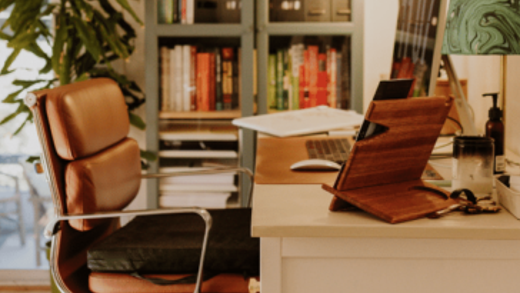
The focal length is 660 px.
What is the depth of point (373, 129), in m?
1.313
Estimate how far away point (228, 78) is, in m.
3.021
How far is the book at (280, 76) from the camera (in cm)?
301.8
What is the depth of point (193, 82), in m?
3.035
